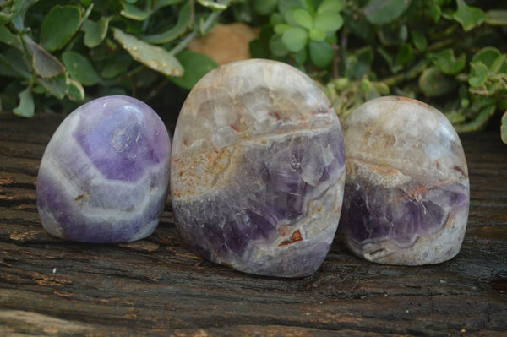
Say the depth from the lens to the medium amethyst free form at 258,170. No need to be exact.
15 inches.
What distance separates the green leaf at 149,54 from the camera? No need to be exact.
19 inches.
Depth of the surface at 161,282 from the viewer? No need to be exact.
15 inches.
